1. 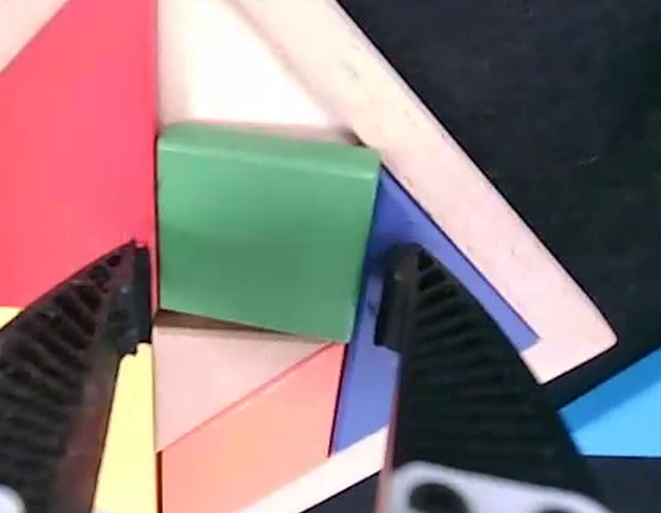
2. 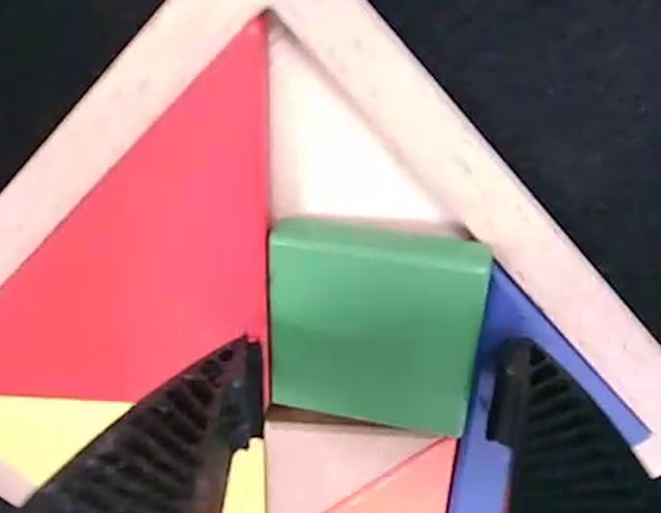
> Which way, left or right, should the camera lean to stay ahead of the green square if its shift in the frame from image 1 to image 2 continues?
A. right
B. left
A.
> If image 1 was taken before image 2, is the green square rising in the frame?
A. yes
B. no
B.
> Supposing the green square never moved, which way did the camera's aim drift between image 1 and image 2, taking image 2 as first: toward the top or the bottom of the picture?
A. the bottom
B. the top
A.
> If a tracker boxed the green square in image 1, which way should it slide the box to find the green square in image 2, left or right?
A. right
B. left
A.
